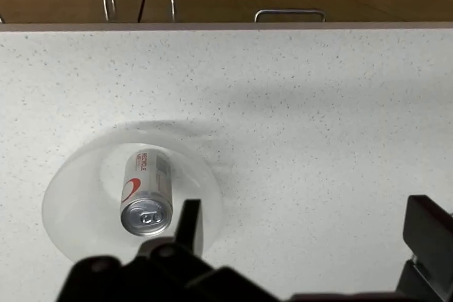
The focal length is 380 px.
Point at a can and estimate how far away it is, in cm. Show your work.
Pixel: (147, 185)
Endpoints: (122, 192), (171, 192)
Apparent size = 171 - 122 = 49 px
Actual size ~ 5.3 cm
Depth = focal length * actual size / apparent size = 380 * 5.3 / 49 = 41.1 cm
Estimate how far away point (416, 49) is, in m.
0.463
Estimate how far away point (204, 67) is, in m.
0.436
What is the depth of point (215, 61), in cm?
43.4
